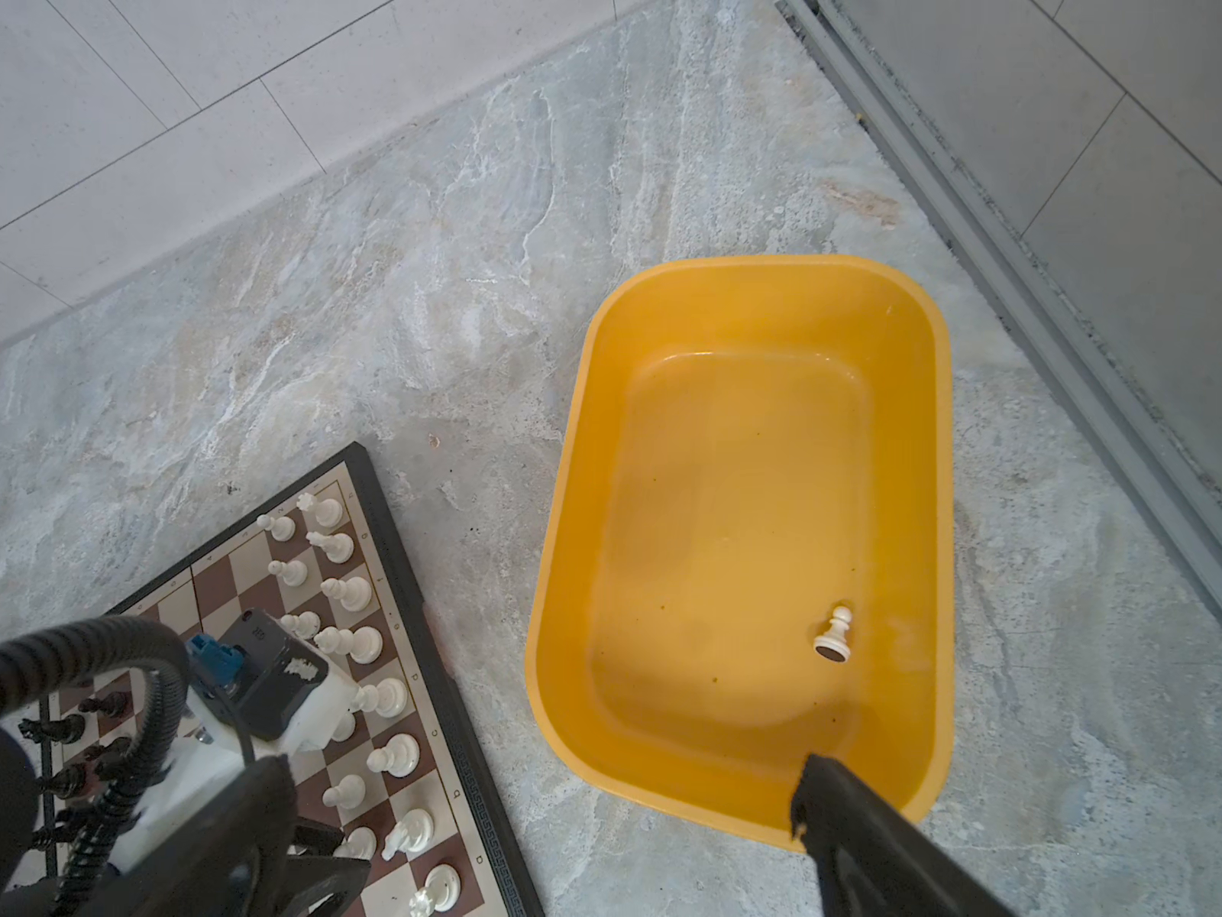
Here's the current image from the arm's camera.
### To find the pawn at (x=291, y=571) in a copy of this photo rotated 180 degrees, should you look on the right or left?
right

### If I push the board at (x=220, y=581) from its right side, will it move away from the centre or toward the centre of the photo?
away from the centre

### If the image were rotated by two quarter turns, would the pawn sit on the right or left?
right

